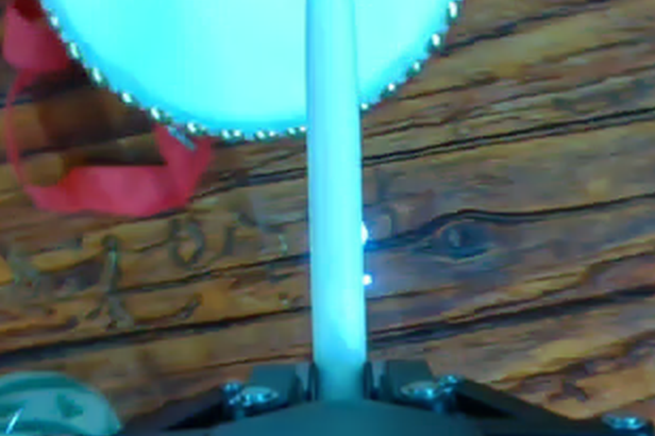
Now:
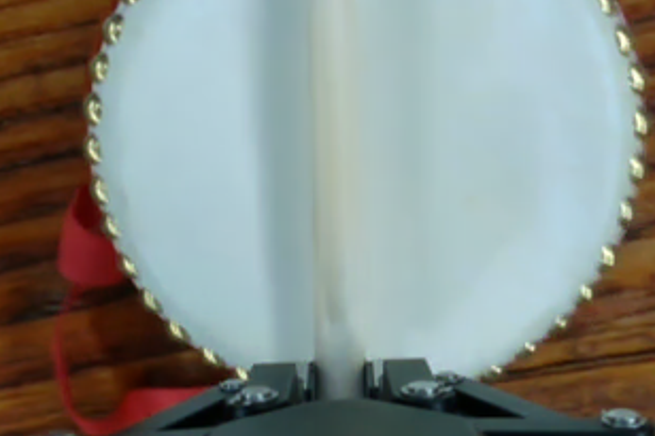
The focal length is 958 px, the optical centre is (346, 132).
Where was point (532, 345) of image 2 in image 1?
[393, 88]
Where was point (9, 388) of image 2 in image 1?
out of view
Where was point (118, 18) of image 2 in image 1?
out of view
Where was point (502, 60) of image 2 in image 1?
out of view
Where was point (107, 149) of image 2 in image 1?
out of view
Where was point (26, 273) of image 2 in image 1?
out of view
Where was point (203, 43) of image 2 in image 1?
out of view
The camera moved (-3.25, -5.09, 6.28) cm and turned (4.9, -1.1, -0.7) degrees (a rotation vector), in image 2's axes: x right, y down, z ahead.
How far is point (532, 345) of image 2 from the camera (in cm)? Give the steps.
Match in image 1: (393, 88)
Lens distortion: small
Without the rotation = (393, 88) rotated by (-4.9, 1.1, 0.7) degrees = (411, 171)
Disparity in y = 171 - 345 = -174 px
Pixels from centre = 171 - 132 = 39 px
Depth = (focal length × move down - pixels from centre × move ahead) / disparity = (958 × (-5.09) - 39 × 6.28) / (-174) = (-4876.22 - 244.92) / (-174) = -5121.14 / (-174) = 29.4 cm
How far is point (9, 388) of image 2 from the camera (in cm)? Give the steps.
Match in image 1: out of view, so can't triangulate
Depth by eye ≈ 41.3 cm
